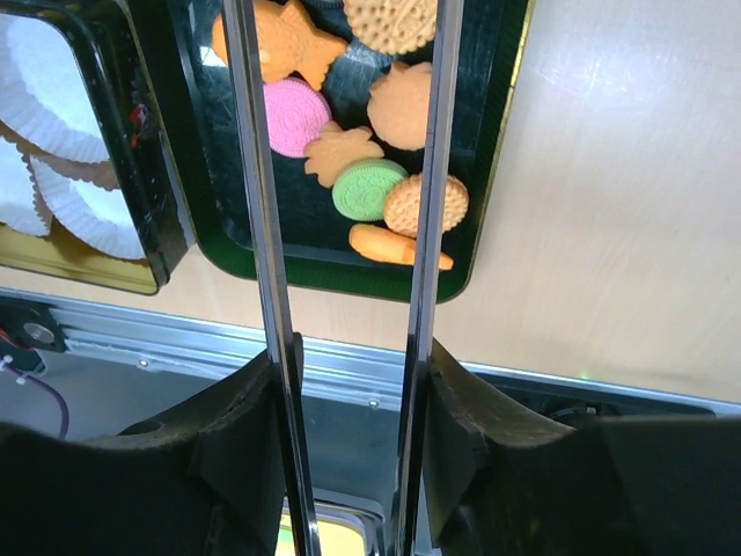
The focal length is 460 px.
(1) Moving the black tray at [199, 122] horizontally to reach the paper cup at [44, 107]: right or left?
Solution: left
(2) Versus the paper cup, is the pink cookie at [296, 109] further right or further left in the image?
Solution: right
(3) If the gripper moved straight forward, would it pass the tan cookie at [338, 147] at a distance of more than 0.72 cm?
Solution: yep
(4) Would the fingertips end up short of the black tray at [199, 122] if the gripper moved forward exactly 40 cm?
Solution: nope
